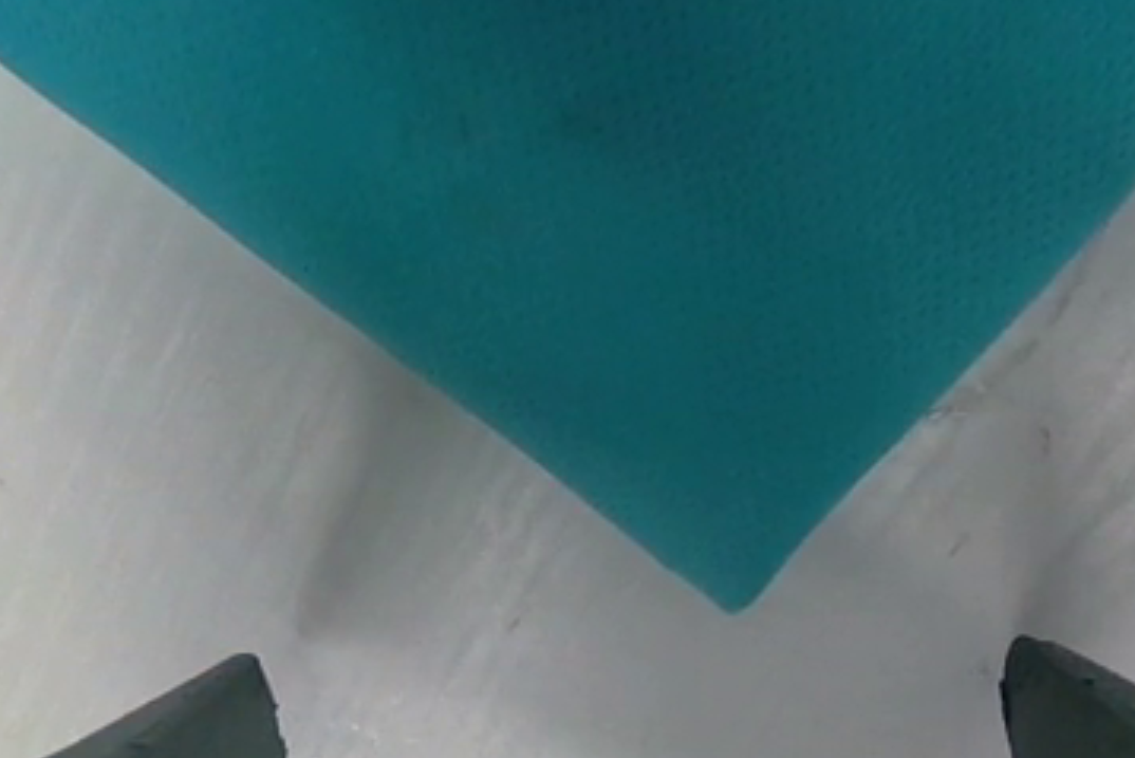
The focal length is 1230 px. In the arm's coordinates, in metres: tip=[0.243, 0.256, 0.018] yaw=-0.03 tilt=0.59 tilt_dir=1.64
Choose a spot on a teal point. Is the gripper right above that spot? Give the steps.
Teal point: pixel (730, 585)
Spot straight below the gripper: (658, 648)
Error right in the picture: about 0.010 m
Error up in the picture: about 0.012 m
Picture right, in the arm's axes = (cos(yaw), sin(yaw)) = (cos(-0.03), sin(-0.03)) = (1.000, -0.030)
Picture up, in the arm's axes = (-sin(yaw), cos(yaw)) = (0.030, 1.000)
Move = error right * picture right + error up * picture up = 0.010 * (1.000, -0.030) + 0.012 * (0.030, 1.000) = (0.010, 0.012) m
New position = tip + move = (0.243, 0.256) + (0.010, 0.012) = (0.253, 0.268) m
Length of the move = sqrt(0.010^2 + 0.012^2) = 0.016 m
Lined up (within 0.02 m)? 0.016 < 0.02, so yes
